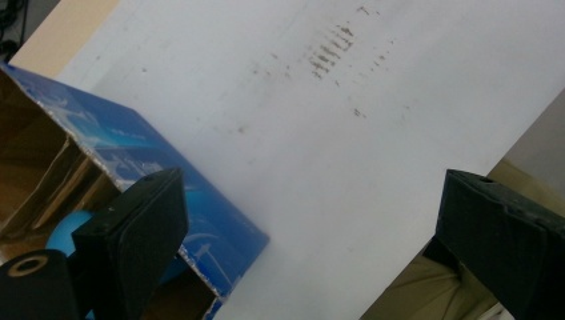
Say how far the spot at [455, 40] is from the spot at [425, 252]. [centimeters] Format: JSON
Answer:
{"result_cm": 41.5}
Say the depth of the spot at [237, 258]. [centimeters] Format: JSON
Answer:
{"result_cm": 24.5}
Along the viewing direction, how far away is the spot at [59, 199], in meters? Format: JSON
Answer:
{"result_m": 0.239}
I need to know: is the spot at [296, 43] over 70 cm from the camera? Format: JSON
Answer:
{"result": false}
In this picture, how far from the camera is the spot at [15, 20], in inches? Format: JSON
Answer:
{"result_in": 42.6}
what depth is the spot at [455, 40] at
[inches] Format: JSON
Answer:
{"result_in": 13.7}
